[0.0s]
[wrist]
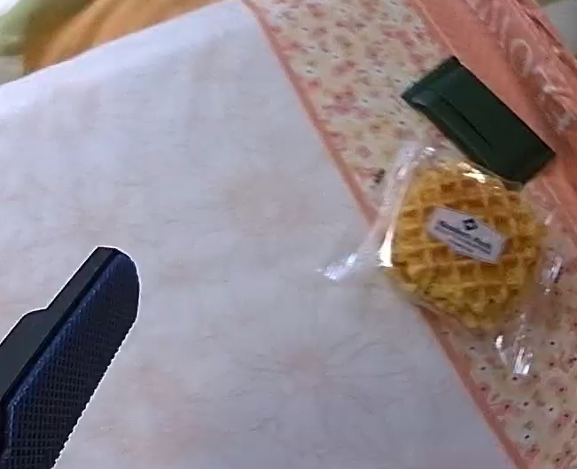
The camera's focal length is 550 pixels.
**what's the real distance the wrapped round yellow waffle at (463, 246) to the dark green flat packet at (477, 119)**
3.7 in

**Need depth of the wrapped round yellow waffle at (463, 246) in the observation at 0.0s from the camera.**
10.7 in

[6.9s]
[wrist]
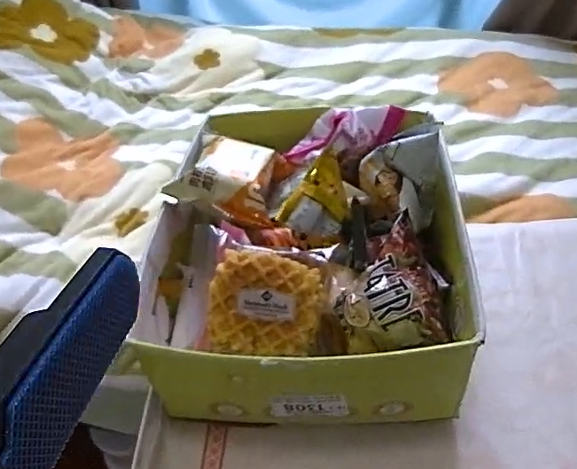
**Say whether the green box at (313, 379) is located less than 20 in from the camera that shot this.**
Yes

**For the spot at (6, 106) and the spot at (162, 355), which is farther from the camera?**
The spot at (6, 106)

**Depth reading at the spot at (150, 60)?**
50.1 in

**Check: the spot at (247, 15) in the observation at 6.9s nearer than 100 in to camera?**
Yes

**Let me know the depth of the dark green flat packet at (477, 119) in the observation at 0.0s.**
12.6 in

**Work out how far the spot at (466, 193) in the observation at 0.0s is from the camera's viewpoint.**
11.3 in

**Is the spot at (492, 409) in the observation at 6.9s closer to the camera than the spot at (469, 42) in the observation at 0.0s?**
No

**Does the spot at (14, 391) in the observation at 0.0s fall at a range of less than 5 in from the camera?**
Yes

